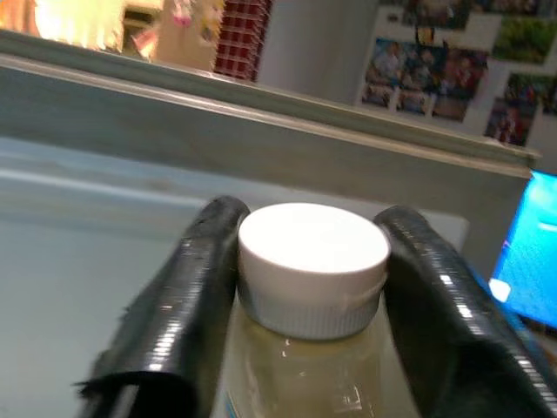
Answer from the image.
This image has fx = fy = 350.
I need the width of the white cap. 3.1 cm
What depth does the camera see the white cap at? 7.3 cm
